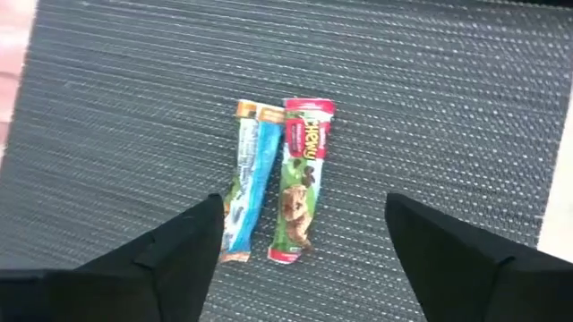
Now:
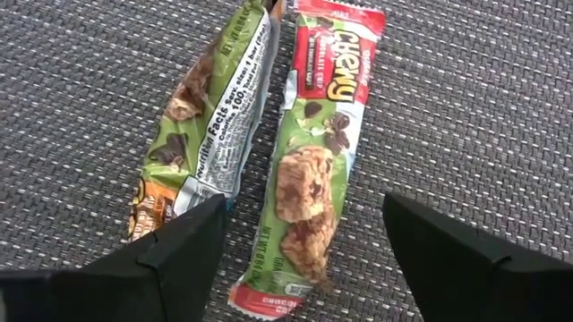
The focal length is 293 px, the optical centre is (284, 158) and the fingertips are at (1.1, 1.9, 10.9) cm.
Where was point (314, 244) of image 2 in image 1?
[299, 229]
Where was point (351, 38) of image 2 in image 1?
[313, 123]
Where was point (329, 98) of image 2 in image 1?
[304, 157]
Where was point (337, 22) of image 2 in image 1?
[306, 112]
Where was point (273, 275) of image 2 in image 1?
[283, 244]
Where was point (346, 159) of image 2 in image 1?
[314, 188]
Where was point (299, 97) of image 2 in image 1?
[290, 156]
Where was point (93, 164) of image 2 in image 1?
[196, 193]
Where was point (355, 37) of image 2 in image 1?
[316, 121]
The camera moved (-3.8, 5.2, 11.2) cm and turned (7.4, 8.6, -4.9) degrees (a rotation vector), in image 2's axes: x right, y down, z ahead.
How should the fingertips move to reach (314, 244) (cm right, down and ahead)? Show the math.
Match in image 1: (299, 229)
Lens distortion: small
Corrected for the turn = (299, 229) rotated by (-7.4, -8.6, 4.9) degrees = (247, 270)
Shift in x = 247 - 314 = -67 px
Pixels from centre = 247 - 284 = -37 px
Depth = (focal length · move right - pixels from centre · move ahead) / shift = (293 · (-3.8) - (-37) · 11.2) / (-67) = (-1113.4 - (-414.4)) / (-67) = -699 / (-67) = 10.4 cm
Right of the camera = (x - centre x) · depth / focal length = (314 - 284) · 10.4 / 293 = 1.1 cm
Down from the camera = (y - centre y) · depth / focal length = (244 - 158) · 10.4 / 293 = 3.1 cm
From the fingertips = (right, down, depth) - fingertips = (1.1, 3.1, 10.4) - (1.1, 1.9, 10.9) = (0.0, 1.2, -0.5) cm
Between the fingers? yes
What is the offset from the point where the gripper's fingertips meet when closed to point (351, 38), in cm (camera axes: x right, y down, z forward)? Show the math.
Match in image 1: (313, 123)
Lens distortion: small
Corrected for the turn = (313, 123) rotated by (-7.4, -8.6, 4.9) degrees = (270, 162)
Shift in y = 162 - 38 = 124 px
Pixels from centre = 162 - 158 = 4 px
Depth = (focal length · move down - pixels from centre · move ahead) / shift = (293 · 5.2 - 4 · 11.2) / 124 = (1523.6 - 44.8) / 124 = 1478.8 / 124 = 11.9 cm
Right of the camera = (x - centre x) · depth / focal length = (351 - 284) · 11.9 / 293 = 2.7 cm
Down from the camera = (y - centre y) · depth / focal length = (38 - 158) · 11.9 / 293 = -4.9 cm
From the fingertips = (right, down, depth) - fingertips = (2.7, -4.9, 11.9) - (1.1, 1.9, 10.9) = (1.6, -6.8, 1.0) cm
Between the fingers? no
